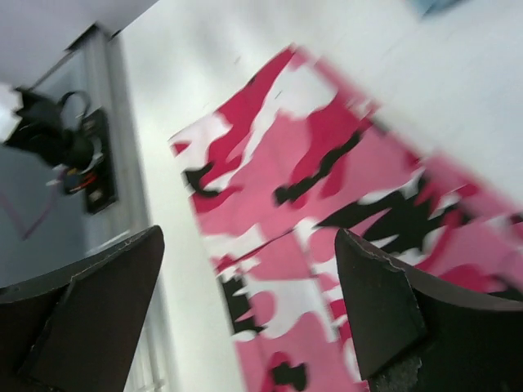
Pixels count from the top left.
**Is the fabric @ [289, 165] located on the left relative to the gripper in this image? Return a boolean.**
False

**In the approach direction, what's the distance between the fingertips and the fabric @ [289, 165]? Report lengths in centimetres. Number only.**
18.6

